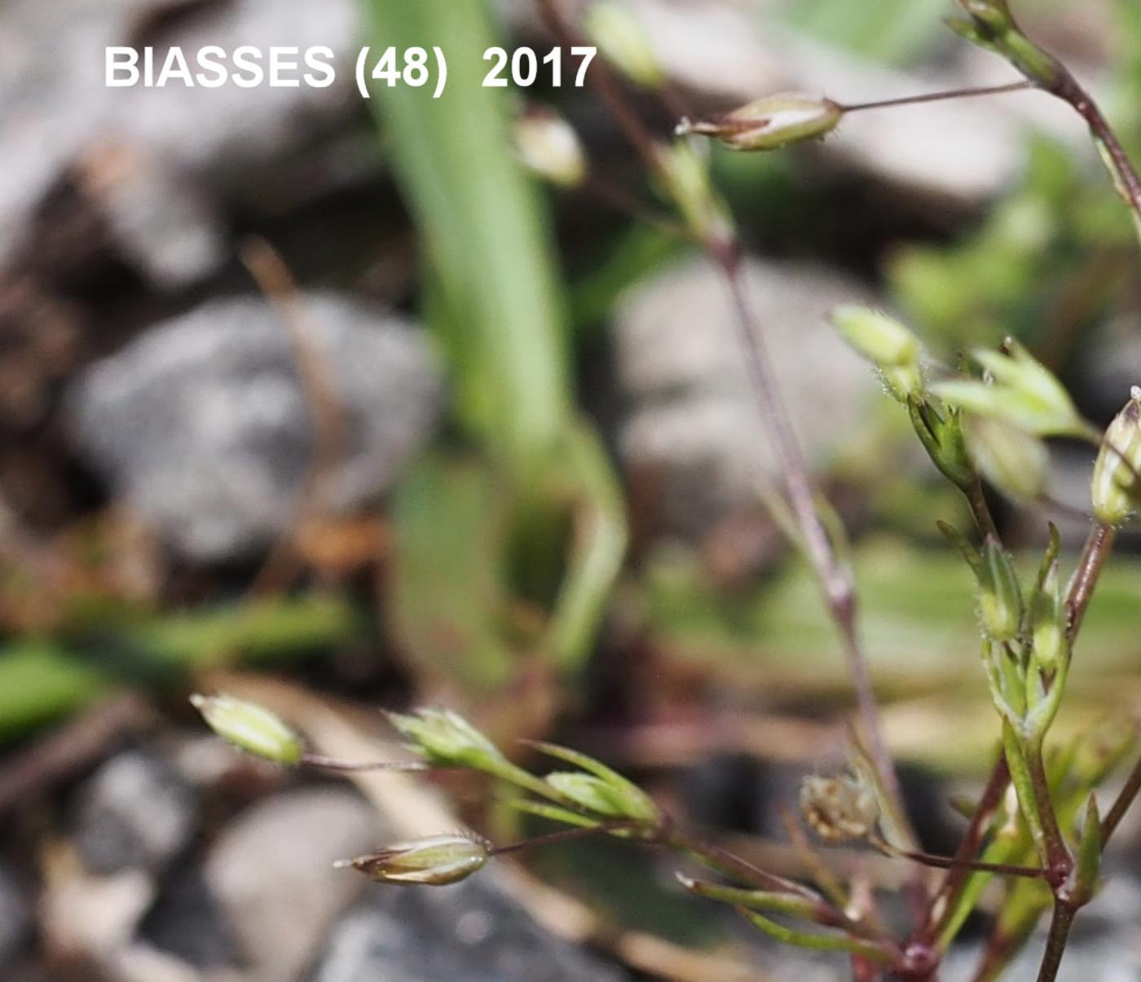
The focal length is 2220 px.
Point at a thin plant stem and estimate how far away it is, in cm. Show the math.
Position in the image: (812, 531)
Endpoints: (726, 248), (909, 837)
Apparent span = √((909 - 726)² + (837 - 248)²) = 617 px
Real span ≈ 1.6 cm
Distance = focal length × real span / apparent span = 2220 × 1.6 / 617 = 5.8 cm
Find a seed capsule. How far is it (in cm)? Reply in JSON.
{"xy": [770, 122], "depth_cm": 5.0}
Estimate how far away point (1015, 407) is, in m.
0.044
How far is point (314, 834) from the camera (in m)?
0.086
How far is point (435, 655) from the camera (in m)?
0.088
